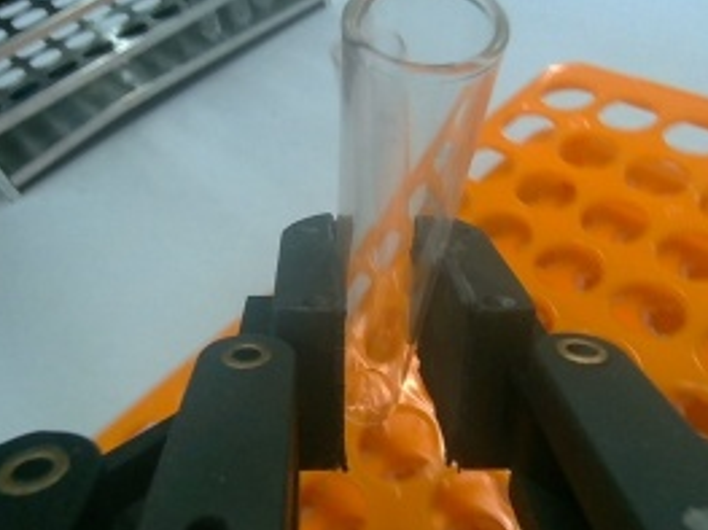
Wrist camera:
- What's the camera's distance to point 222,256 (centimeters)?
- The range from the camera to point 222,256 is 25.9 cm.
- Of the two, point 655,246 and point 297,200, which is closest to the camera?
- From the camera's viewpoint, the closer of point 655,246 and point 297,200 is point 655,246.
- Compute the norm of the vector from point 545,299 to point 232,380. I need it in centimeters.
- A straight line from point 545,299 to point 232,380 would be 10.6 cm long.
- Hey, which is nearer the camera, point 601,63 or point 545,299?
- Of point 601,63 and point 545,299, the lower depth value goes to point 545,299.
